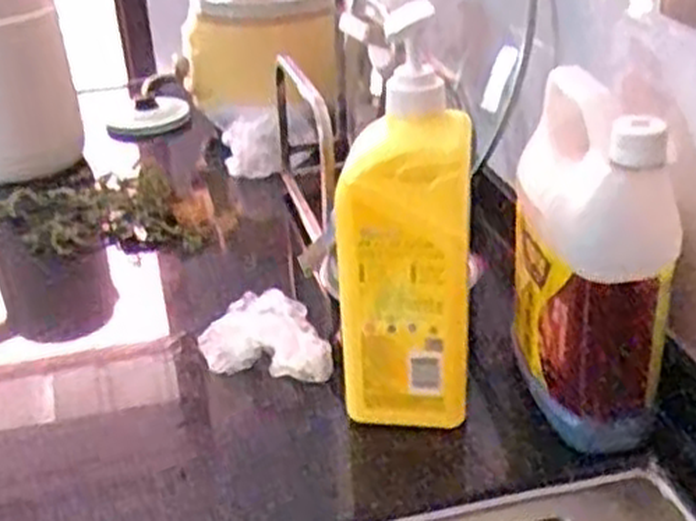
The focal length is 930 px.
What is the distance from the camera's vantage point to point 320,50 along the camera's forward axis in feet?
4.155

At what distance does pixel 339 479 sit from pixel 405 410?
0.264 feet

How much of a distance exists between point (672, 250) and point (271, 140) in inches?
23.65

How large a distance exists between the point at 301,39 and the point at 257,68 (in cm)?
7.0

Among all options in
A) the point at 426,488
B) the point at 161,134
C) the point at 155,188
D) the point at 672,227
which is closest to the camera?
the point at 672,227

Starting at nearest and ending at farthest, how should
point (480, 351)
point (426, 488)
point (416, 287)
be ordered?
1. point (416, 287)
2. point (426, 488)
3. point (480, 351)

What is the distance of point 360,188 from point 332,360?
16.8 centimetres

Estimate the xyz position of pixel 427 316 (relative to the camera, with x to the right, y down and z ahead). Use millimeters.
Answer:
(52, 37, 613)

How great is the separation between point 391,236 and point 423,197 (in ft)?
0.120

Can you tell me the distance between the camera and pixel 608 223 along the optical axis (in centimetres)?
55.5

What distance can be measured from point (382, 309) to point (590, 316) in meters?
0.133

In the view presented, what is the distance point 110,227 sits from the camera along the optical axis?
0.962 m

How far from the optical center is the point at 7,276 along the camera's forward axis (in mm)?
1114

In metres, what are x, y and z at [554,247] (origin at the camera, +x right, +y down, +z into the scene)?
(0.128, -0.008, 0.581)

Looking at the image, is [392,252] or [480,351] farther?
[480,351]

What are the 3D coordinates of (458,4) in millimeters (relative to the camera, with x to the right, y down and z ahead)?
(112, -260, 949)

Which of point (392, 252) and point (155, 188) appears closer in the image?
point (392, 252)

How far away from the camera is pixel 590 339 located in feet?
1.933

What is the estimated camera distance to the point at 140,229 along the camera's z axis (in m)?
0.971

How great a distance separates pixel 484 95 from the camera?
101.7 cm

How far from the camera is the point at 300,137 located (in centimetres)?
102.8

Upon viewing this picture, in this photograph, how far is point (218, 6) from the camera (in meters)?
1.189

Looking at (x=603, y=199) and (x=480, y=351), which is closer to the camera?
(x=603, y=199)
